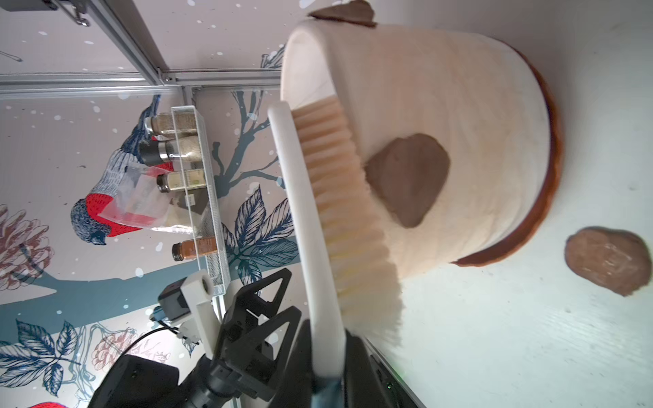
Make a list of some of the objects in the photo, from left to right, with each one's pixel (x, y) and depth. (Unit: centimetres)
clear plastic bag: [138, 202], 54.2 cm
spice jar: [152, 152], 55.0 cm
spice jar: [162, 124], 55.5 cm
spice jar: [185, 250], 57.7 cm
spice jar: [195, 178], 56.9 cm
brown clay lump: [408, 175], 10.9 cm
white ceramic pot: [473, 94], 13.0 cm
terracotta saucer: [502, 250], 19.5 cm

